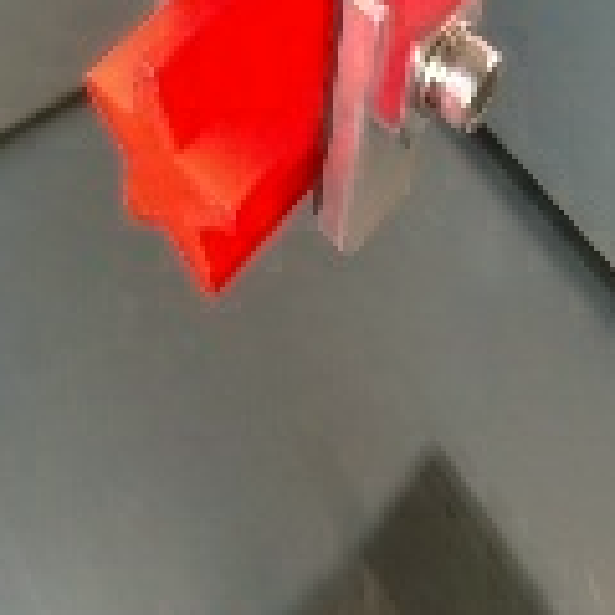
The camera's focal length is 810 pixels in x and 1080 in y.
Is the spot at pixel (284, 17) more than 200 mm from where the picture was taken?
no

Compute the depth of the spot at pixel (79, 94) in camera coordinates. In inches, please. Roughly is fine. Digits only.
15

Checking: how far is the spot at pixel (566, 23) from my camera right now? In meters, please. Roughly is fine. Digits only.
0.37

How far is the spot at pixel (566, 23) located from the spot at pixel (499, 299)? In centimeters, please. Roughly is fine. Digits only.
10

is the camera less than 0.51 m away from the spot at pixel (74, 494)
yes

